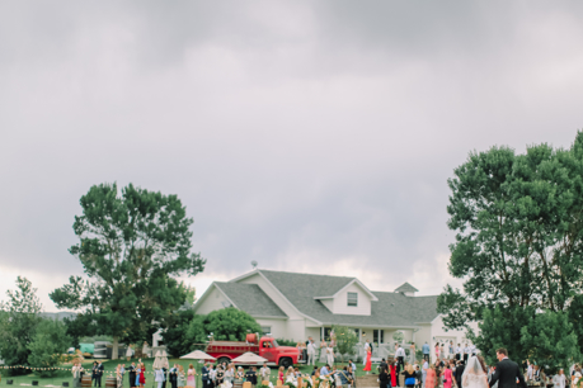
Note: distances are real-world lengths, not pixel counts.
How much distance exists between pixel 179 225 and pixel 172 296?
5921 millimetres

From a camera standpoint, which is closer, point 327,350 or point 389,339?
point 327,350

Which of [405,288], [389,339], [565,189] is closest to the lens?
[565,189]

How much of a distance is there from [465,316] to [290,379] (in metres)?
18.6

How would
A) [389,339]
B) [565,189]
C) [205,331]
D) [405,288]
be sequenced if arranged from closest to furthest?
[565,189]
[205,331]
[389,339]
[405,288]

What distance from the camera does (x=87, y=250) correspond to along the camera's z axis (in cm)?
4787

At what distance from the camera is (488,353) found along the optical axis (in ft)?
94.9

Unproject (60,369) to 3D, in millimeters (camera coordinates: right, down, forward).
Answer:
(-14805, 11268, 39748)

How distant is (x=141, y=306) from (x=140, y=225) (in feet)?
21.2

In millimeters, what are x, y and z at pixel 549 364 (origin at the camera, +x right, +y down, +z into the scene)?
(11225, 7444, 27111)

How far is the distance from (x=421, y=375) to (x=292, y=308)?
18309 mm

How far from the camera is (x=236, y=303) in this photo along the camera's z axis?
4618 centimetres

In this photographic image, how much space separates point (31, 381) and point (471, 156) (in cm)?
2802

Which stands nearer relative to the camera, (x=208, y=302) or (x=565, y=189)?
(x=565, y=189)

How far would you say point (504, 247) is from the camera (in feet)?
99.1

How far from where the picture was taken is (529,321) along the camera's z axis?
28.0 meters

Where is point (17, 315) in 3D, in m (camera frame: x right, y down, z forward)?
(-18.44, 8.16, 41.87)

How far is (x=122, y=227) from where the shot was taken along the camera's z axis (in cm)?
4873

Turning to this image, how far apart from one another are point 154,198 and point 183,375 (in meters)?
22.5

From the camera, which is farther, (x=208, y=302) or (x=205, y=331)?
(x=208, y=302)

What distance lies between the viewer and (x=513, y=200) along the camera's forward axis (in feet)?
97.2

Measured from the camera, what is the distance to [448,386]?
2817 centimetres

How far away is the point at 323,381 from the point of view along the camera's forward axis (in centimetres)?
2404
